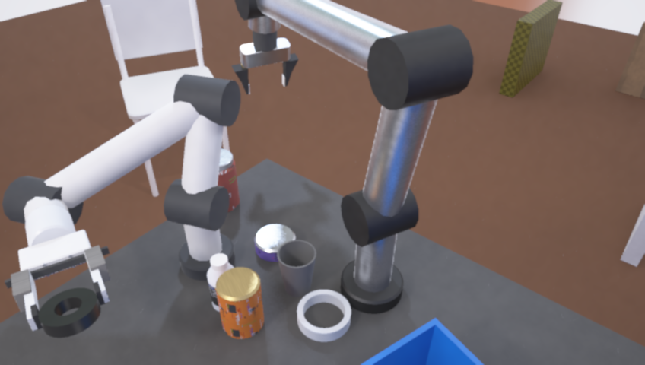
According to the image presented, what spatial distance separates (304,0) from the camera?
2.617ft

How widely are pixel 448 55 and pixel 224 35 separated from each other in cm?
390.2

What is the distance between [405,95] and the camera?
573 millimetres

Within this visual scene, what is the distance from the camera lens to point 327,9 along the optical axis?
743mm

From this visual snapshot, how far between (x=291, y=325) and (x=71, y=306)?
37.6 centimetres

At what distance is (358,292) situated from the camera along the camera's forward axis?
0.889 meters

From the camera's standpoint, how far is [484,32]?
14.092 feet

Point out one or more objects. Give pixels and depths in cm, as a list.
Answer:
- cup (297, 258): 93.4 cm

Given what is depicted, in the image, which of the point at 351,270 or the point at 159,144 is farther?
the point at 351,270

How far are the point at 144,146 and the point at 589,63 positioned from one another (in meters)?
3.876

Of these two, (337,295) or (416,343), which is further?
(337,295)

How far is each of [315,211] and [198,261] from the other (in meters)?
0.299

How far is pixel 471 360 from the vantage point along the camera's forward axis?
686 millimetres

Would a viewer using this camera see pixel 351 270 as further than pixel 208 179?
Yes

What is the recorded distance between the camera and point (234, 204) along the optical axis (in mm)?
1114

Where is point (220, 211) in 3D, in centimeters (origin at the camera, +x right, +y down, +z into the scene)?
(-18.9, 5.4, 89.8)

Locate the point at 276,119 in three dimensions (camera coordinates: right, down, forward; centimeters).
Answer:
(-28.8, -39.7, 303.2)

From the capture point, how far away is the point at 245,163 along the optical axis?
2637 mm
